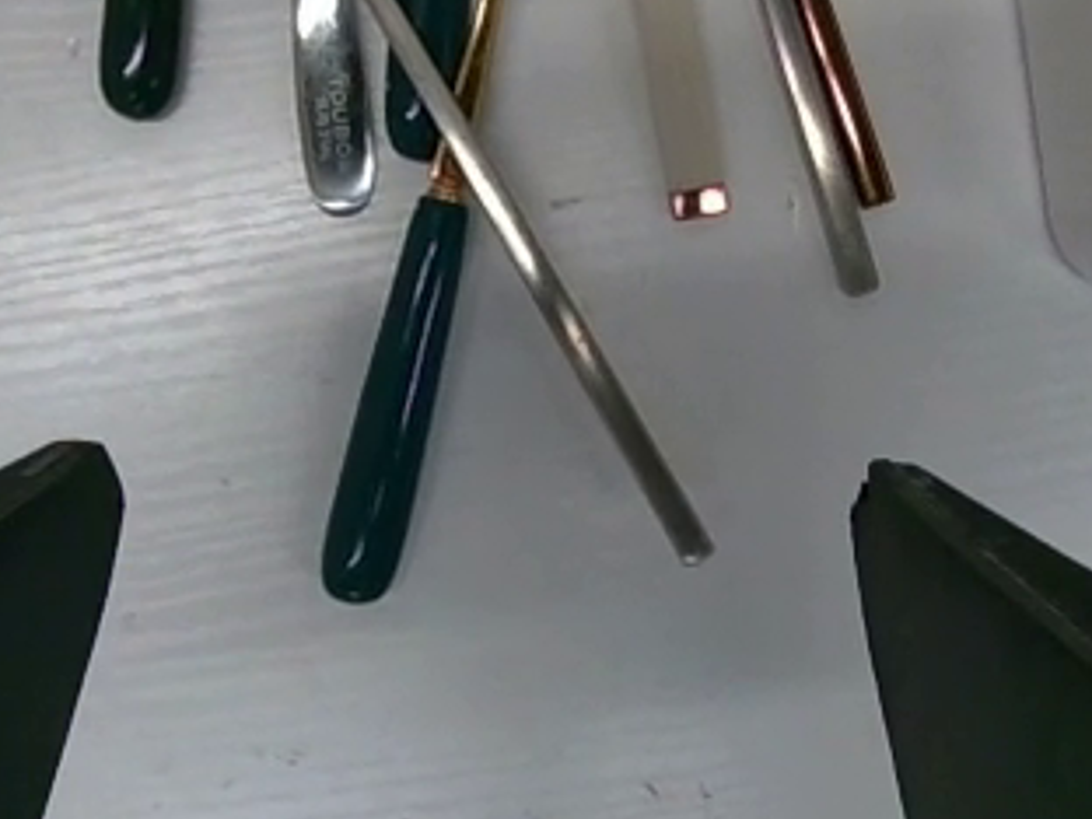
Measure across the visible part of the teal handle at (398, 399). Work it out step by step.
Physical span ≈ 8.1 cm
Opposite edges: (352, 599), (444, 200)
Apparent span = √((444 - 352)² + (599 - 200)²) = 409 px
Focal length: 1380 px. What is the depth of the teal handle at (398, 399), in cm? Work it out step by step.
Distance = focal length · physical span / apparent span = 1380 · 8.1 / 409 = 27.3 cm
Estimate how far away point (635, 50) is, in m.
0.275
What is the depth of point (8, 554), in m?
0.123
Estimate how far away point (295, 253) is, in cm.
27.5
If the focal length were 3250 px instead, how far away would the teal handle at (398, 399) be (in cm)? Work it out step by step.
Distance = focal length · physical span / apparent span = 3250 · 8.1 / 409 = 64.4 cm
